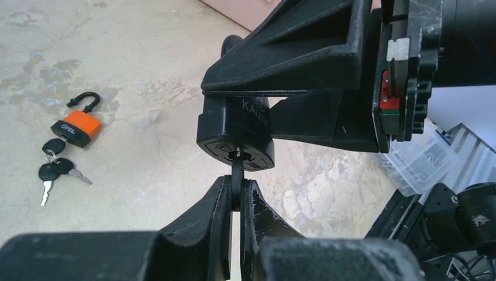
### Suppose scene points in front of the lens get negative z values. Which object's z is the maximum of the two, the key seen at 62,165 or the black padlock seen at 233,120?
the black padlock

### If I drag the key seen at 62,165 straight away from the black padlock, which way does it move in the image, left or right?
left

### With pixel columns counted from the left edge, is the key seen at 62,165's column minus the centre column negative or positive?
negative

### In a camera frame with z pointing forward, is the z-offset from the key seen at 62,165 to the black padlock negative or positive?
negative

